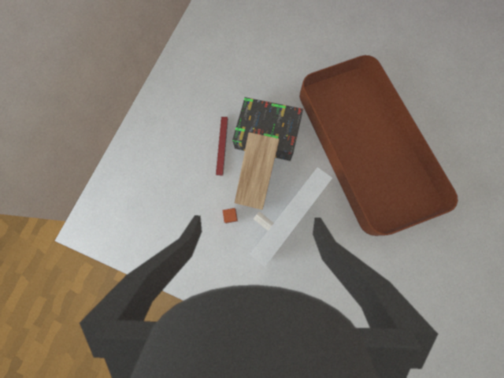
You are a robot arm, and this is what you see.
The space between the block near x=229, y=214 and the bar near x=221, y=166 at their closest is 0.076 metres.
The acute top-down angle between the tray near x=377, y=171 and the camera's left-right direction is 70 deg.
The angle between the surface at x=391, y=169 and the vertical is 90 deg.
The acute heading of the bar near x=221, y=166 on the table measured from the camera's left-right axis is 87 deg.
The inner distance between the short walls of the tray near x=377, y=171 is 0.359 metres.
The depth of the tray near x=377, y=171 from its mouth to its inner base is 0.038 metres.
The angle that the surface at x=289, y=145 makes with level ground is 0 deg.
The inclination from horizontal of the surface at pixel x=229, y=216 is 0 deg.
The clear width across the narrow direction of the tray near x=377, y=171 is 0.172 metres.
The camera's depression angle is 77 deg.
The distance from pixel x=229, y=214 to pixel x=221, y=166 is 0.107 metres.
